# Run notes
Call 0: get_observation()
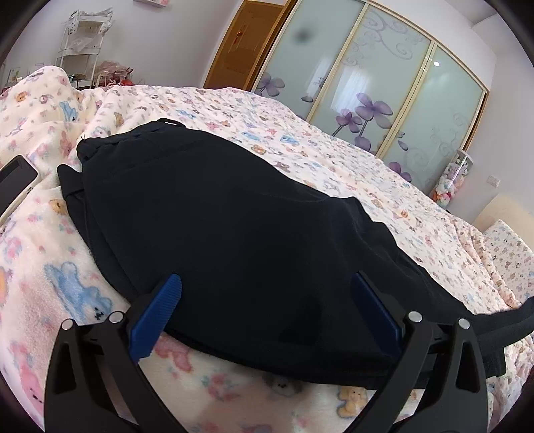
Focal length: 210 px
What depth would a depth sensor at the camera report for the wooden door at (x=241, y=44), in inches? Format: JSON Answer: {"answer_in": 81.1}
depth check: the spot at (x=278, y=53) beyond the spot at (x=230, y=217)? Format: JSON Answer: {"answer": true}
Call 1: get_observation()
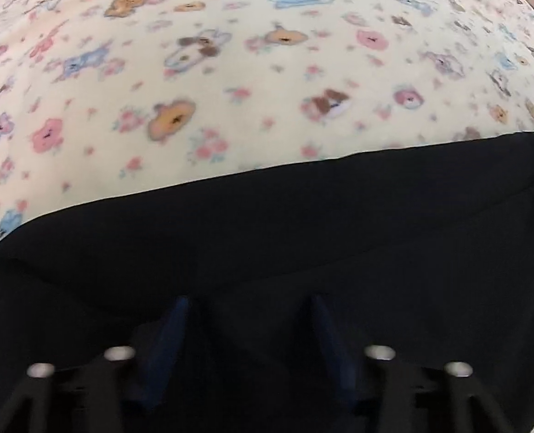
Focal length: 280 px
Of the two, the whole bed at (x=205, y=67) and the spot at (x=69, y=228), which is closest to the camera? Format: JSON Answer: {"answer": "spot at (x=69, y=228)"}
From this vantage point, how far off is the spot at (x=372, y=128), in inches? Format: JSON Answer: {"answer_in": 5.9}
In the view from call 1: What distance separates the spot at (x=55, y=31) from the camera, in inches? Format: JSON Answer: {"answer_in": 5.9}
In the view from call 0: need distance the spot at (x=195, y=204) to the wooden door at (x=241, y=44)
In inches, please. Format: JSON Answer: {"answer_in": 121.5}
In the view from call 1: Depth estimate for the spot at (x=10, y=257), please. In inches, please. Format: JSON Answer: {"answer_in": 3.8}
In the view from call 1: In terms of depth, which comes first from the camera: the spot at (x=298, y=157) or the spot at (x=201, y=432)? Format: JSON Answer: {"answer": "spot at (x=201, y=432)"}
